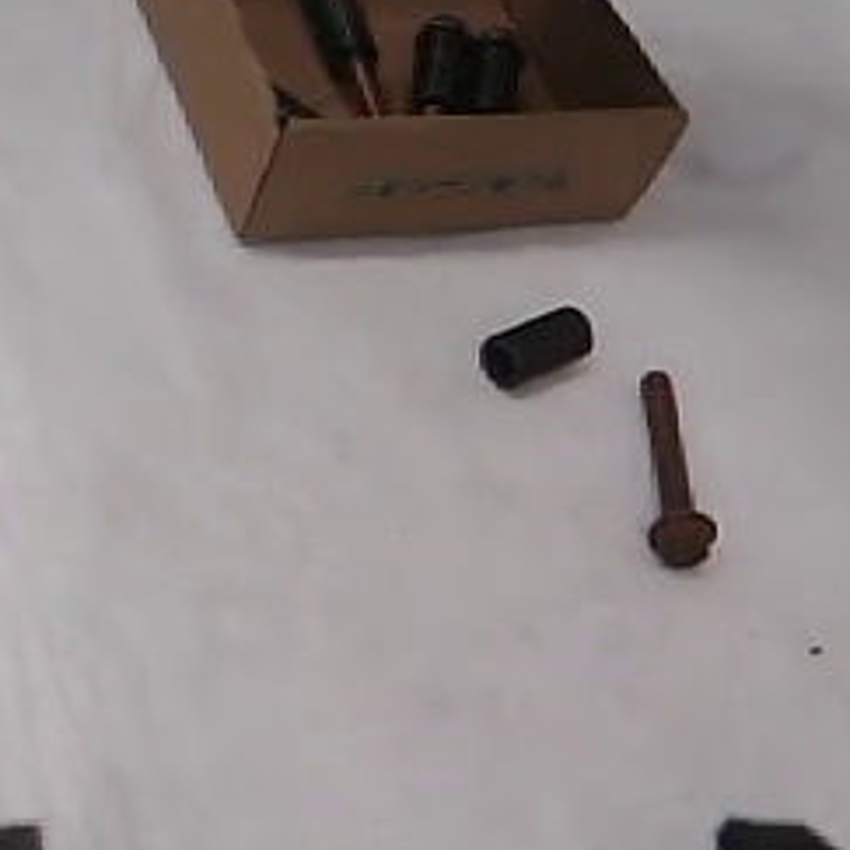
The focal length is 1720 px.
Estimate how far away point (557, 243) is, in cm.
60.2
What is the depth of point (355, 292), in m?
0.56
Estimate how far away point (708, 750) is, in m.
0.50
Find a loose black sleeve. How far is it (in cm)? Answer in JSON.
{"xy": [533, 355], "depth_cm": 54.7}
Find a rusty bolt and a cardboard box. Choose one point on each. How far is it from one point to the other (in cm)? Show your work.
Rusty bolt: pixel (669, 463), depth ~ 54.7 cm
Cardboard box: pixel (445, 180), depth ~ 55.8 cm
Gap across the image ~ 11.6 cm
Depth gap = 55.8 - 54.7 = 1.1 cm
Straight-line distance = sqrt(gap across the image**2 + depth gap**2) = sqrt(11.6**2 + 1.1**2) = 11.7 cm
